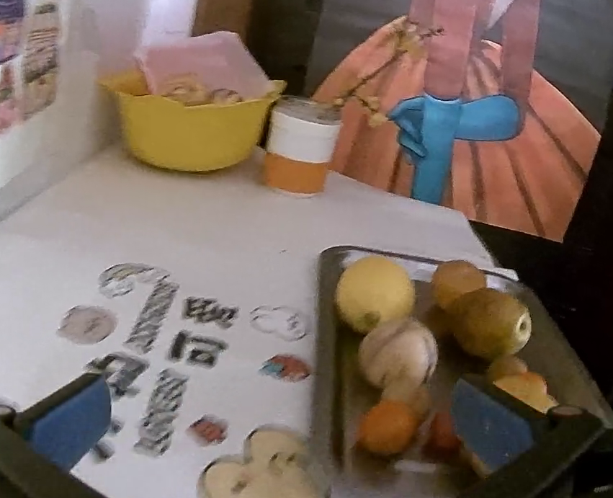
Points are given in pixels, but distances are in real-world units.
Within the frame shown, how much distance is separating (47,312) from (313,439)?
183 mm

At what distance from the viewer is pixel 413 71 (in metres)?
0.905

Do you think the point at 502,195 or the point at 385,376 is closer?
the point at 385,376

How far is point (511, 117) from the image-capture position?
0.931 metres

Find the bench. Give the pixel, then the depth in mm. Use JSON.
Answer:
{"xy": [3, 297], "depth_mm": 306}

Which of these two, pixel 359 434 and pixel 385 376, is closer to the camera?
pixel 359 434

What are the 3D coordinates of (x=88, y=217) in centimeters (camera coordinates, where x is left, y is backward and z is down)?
(19.4, -44.8, -2.8)

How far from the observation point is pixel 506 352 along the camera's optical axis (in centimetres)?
35.0

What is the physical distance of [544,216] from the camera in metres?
1.010

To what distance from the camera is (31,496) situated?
0.063 m

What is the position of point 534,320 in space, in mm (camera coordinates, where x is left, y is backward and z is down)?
(-198, -432, 62)

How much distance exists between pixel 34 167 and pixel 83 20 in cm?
16.2

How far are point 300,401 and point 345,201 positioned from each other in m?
0.381

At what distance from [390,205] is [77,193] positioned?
38.3 cm

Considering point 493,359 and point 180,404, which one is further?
point 493,359

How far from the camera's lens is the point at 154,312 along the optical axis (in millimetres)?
342

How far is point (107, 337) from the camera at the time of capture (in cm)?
30.3

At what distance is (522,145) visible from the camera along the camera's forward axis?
95.2 centimetres
